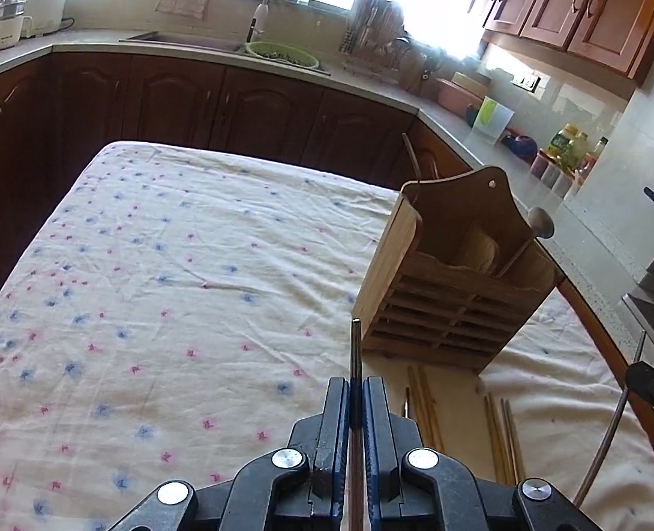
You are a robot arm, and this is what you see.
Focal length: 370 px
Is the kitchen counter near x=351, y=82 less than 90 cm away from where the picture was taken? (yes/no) No
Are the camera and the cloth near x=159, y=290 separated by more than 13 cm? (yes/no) Yes
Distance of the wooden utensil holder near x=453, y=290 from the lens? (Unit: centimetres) 28.4 cm
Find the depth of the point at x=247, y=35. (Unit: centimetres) 146.5 cm
